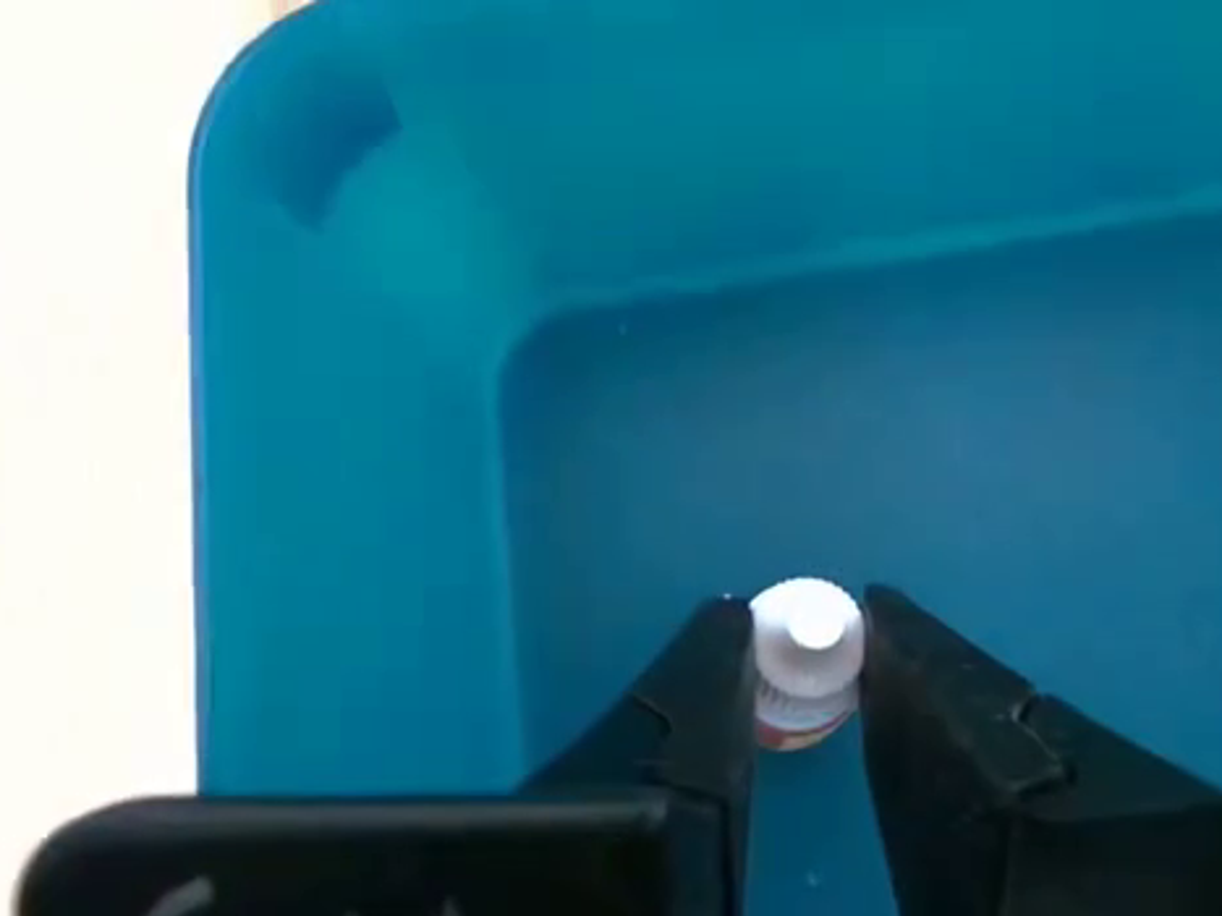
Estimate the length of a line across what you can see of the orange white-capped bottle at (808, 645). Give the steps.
Real span ≈ 2.0 cm
Edges: (806, 579), (813, 743)
Span in pixels = √((813 - 806)² + (743 - 579)²) = 164 px
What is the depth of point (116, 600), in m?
0.156
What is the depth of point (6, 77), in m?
0.185
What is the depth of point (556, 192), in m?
0.132
